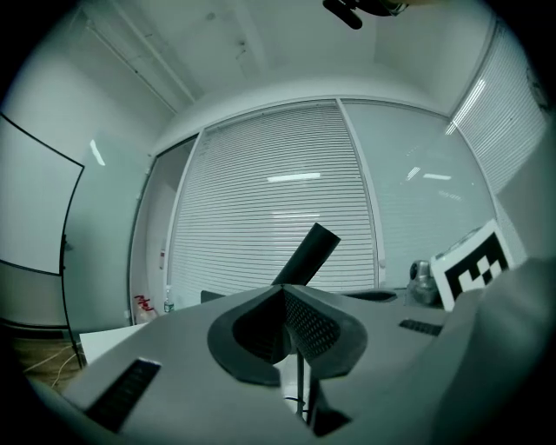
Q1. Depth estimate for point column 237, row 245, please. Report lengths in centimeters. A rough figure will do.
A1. approx. 66 cm

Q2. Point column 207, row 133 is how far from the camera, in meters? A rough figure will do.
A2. approx. 0.99 m

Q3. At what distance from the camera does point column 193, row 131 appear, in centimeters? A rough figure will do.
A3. approx. 101 cm

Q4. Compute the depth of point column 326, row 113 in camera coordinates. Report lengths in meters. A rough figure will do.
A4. approx. 0.75 m

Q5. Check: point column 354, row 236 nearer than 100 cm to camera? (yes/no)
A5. yes

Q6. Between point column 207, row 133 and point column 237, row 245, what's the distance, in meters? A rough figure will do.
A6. approx. 1.10 m

